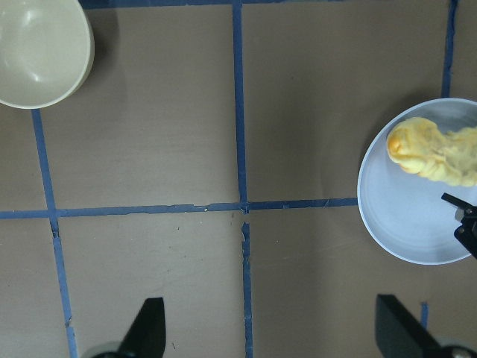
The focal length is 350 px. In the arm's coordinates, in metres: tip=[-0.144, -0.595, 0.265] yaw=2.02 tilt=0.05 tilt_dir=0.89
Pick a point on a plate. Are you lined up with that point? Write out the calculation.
Plate: at (406, 216)
Where the gripper would land: (247, 191)
Error right in the image ≈ 0.200 m
Error up in the image ≈ -0.038 m
Image right, in the arm's axes = (cos(yaw), sin(yaw)) = (cos(2.02), sin(2.02)) = (-0.434, 0.901)
Image up, in the arm's axes = (-sin(yaw), cos(yaw)) = (-0.901, -0.434)
Move = error right × image right + error up × image up = 0.200 × (-0.434, 0.901) + (-0.038) × (-0.901, -0.434) = (-0.053, 0.197) m
Goal = tip + move = (-0.144, -0.595) + (-0.053, 0.197) = (-0.197, -0.398) m
Length of the move = √((-0.053)² + 0.197²) = 0.204 m
Lined up (within 0.02 m)? 0.204 ≥ 0.02, so no
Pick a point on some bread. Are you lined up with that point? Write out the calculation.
Bread: at (428, 153)
Where the gripper would land: (247, 191)
Error right in the image ≈ 0.197 m
Error up in the image ≈ 0.046 m
Image right, in the arm's axes = (cos(yaw), sin(yaw)) = (cos(2.02), sin(2.02)) = (-0.434, 0.901)
Image up, in the arm's axes = (-sin(yaw), cos(yaw)) = (-0.901, -0.434)
Move = error right × image right + error up × image up = 0.197 × (-0.434, 0.901) + 0.046 × (-0.901, -0.434) = (-0.127, 0.158) m
Goal = tip + move = (-0.144, -0.595) + (-0.127, 0.158) = (-0.271, -0.437) m
Length of the move = √((-0.127)² + 0.158²) = 0.203 m
Lined up (within 0.02 m)? 0.203 ≥ 0.02, so no
